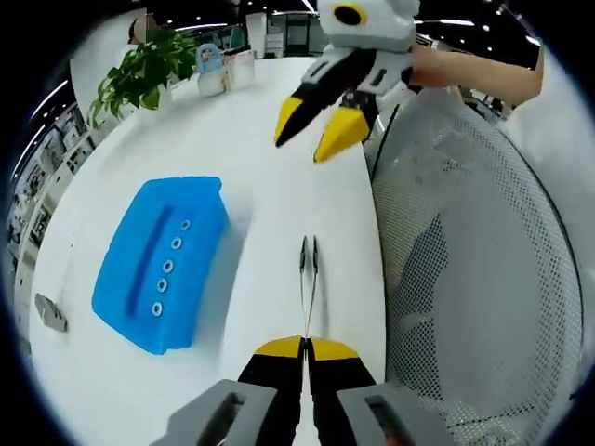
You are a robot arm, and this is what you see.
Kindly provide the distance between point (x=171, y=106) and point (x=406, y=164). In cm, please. Roughly 71.2 cm.
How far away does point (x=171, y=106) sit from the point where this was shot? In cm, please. It's roughly 41.6 cm from the lens.
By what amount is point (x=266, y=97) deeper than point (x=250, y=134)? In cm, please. by 10.9 cm
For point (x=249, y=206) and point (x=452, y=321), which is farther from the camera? Looks like point (x=249, y=206).
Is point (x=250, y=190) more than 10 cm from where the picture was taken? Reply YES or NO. YES.
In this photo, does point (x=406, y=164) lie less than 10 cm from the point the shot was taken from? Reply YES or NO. NO.
